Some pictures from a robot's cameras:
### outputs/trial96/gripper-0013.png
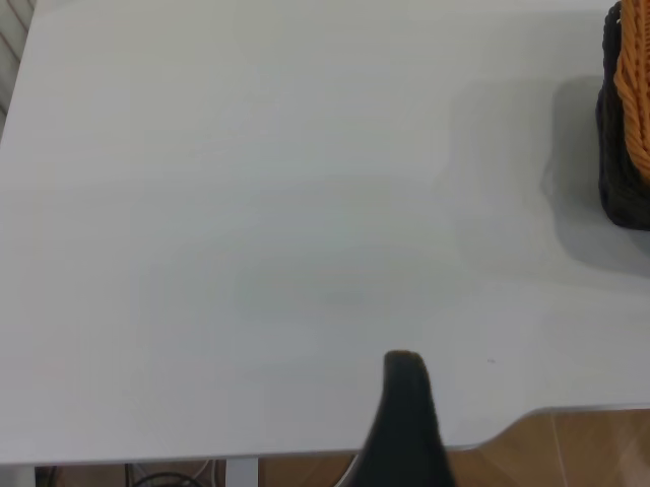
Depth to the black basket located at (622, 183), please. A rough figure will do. 19 inches
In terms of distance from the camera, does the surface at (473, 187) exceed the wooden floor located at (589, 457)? no
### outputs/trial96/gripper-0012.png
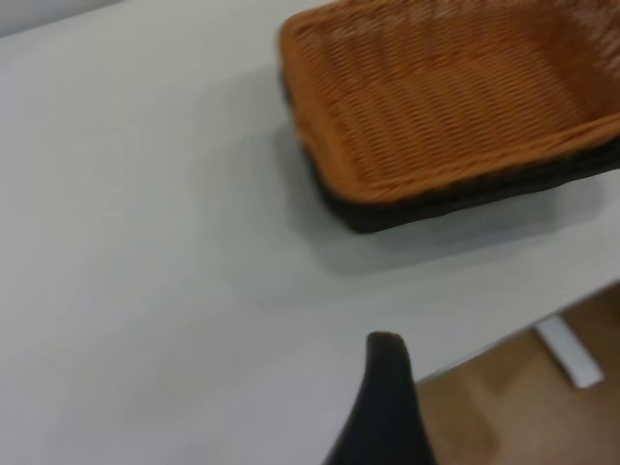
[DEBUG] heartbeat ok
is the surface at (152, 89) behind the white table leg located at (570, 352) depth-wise no
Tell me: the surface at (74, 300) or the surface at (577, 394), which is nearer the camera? the surface at (74, 300)
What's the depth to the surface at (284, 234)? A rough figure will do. 23 inches
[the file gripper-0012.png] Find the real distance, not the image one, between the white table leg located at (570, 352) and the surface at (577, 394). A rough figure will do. 4 inches
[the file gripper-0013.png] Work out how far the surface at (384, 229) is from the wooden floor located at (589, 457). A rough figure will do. 42 inches
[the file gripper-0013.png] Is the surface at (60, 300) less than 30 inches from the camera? yes
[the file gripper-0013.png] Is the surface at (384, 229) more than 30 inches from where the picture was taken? no
